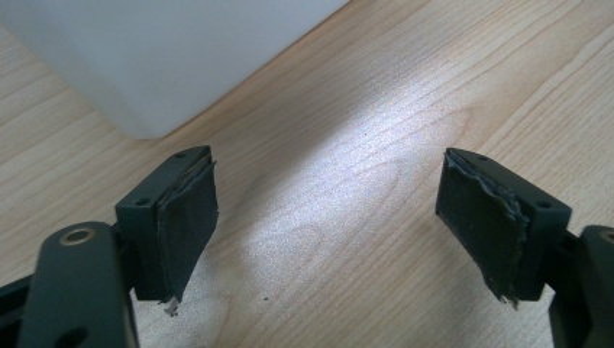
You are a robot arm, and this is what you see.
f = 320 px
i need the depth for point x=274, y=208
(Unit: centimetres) 11.4 cm
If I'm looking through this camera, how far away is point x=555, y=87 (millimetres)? 135 mm
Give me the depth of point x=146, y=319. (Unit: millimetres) 99 mm
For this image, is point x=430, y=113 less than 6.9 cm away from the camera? No
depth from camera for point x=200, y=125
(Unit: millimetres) 128 mm
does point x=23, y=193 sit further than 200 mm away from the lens No
